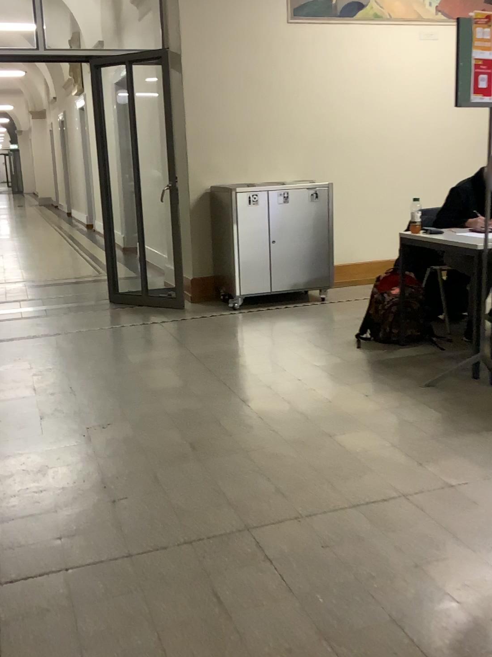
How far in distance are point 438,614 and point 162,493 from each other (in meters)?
1.13

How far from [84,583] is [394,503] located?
1092 millimetres

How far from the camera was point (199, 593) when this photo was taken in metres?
2.09

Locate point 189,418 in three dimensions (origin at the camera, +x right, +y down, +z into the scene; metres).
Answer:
(-0.27, 0.43, 3.46)

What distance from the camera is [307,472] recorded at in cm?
284

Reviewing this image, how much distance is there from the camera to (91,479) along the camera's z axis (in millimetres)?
2844

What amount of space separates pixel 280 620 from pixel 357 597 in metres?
0.24

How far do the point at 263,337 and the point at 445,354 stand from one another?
48.4 inches

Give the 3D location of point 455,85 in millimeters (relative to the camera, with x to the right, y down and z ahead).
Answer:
(1018, -1183, 3436)

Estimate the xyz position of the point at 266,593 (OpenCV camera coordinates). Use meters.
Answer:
(0.06, 0.75, 2.08)

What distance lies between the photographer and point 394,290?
4618 mm

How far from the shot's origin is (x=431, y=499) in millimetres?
2576

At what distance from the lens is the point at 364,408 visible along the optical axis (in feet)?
11.5

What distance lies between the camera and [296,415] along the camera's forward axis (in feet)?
11.3

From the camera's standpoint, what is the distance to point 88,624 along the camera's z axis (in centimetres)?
197

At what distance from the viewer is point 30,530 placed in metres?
2.48

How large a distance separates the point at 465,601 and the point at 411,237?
2953mm

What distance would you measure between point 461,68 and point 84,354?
279 centimetres
